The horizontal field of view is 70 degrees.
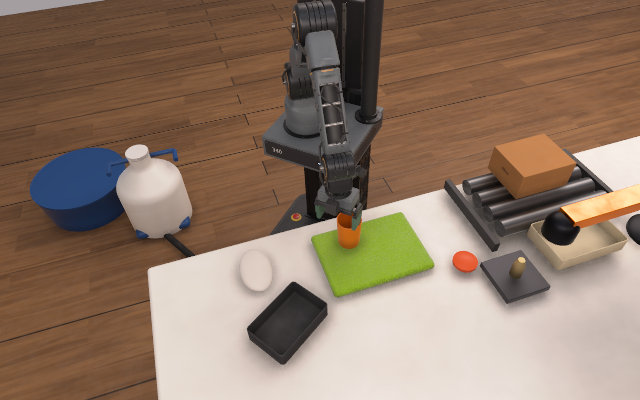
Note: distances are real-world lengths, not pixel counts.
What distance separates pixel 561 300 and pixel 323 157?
0.734m

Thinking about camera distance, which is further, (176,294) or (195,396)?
(176,294)

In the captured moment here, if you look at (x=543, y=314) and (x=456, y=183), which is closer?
(x=543, y=314)

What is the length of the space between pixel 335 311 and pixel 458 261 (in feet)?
1.211

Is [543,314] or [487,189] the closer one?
[543,314]

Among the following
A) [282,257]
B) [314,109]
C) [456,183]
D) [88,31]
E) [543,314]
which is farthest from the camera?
[88,31]

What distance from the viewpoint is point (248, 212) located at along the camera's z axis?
8.236 feet

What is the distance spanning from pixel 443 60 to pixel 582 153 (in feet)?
7.144

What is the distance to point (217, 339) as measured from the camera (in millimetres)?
1157

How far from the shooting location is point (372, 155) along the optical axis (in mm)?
2814

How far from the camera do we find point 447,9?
421.5 centimetres

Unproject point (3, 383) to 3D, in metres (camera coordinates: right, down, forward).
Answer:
(-1.298, 0.753, 1.882)

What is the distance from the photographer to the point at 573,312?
118.1cm

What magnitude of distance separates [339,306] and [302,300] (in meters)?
0.100

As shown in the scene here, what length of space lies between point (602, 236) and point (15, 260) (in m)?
2.568

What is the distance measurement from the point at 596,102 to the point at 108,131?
10.854 ft

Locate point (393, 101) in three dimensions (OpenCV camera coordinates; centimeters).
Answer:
(51.5, -68.9, 321.1)

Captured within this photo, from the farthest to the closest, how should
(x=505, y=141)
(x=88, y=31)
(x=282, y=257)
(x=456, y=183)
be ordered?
1. (x=88, y=31)
2. (x=505, y=141)
3. (x=456, y=183)
4. (x=282, y=257)

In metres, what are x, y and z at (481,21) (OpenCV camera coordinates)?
(1.418, -1.567, 4.027)

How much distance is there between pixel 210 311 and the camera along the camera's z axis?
47.76 inches

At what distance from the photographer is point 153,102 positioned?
3.286 metres

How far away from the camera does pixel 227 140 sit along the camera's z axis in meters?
2.957

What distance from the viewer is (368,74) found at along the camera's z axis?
4.563ft
